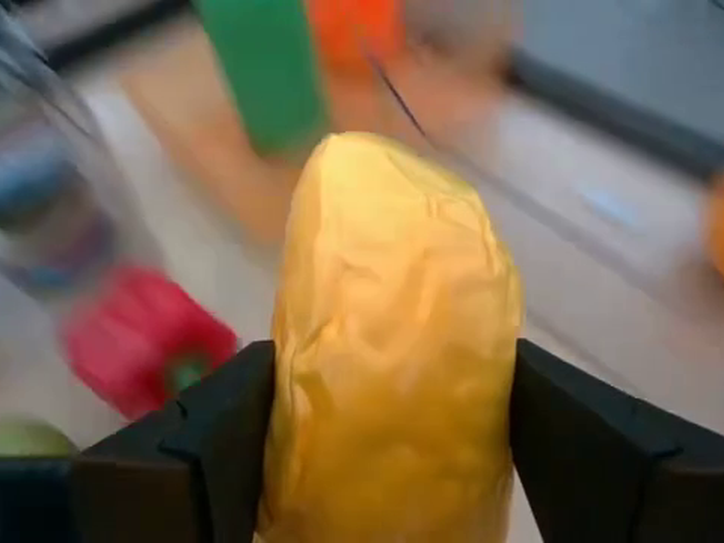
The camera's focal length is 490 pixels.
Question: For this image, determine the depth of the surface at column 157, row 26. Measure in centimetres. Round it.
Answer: That's 53cm.

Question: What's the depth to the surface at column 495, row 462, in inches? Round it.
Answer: About 4in from the camera.

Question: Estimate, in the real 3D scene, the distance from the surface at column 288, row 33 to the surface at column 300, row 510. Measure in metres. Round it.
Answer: ~0.30m

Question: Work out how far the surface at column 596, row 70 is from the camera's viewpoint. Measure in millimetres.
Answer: Looks like 368mm.

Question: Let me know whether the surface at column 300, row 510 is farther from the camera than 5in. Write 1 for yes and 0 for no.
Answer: 0

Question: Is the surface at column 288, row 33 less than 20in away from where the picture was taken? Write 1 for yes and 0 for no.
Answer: 1

